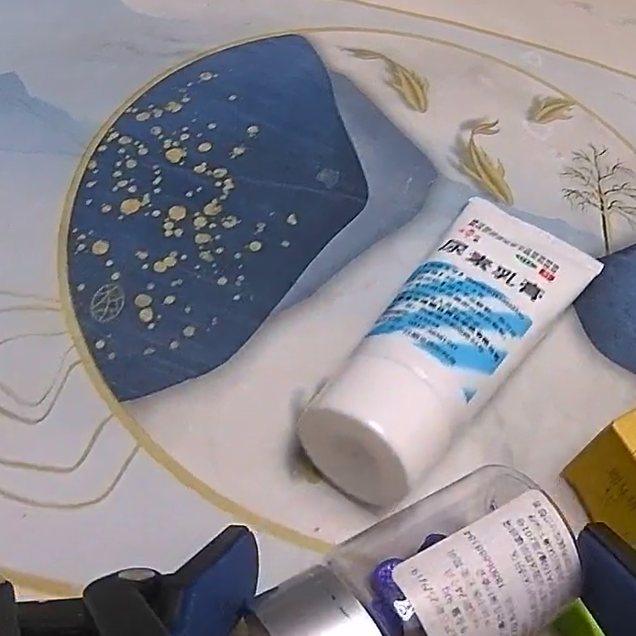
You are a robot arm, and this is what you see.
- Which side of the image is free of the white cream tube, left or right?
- Left
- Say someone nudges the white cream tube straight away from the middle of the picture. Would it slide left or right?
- Right
